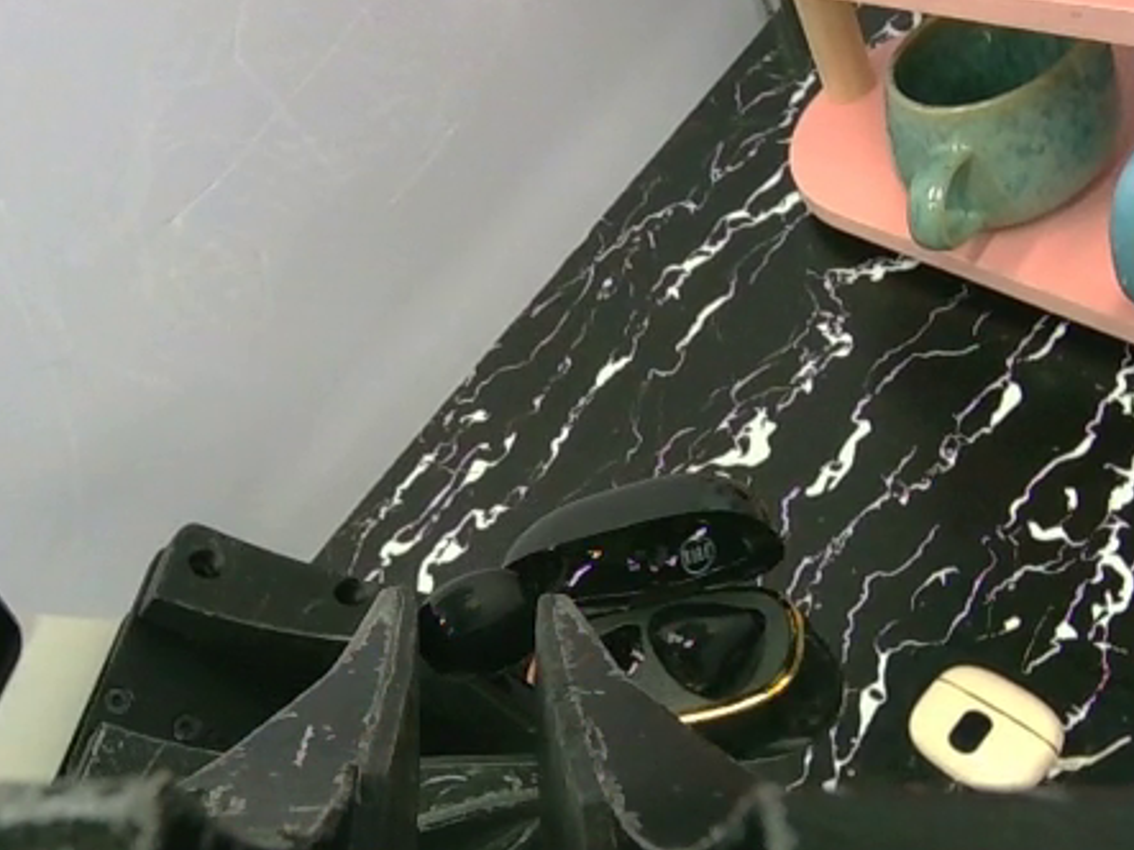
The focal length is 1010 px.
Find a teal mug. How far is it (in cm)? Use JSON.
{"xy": [1002, 119], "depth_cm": 45.5}
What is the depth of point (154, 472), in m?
0.66
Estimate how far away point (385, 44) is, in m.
0.65
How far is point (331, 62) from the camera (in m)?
0.63
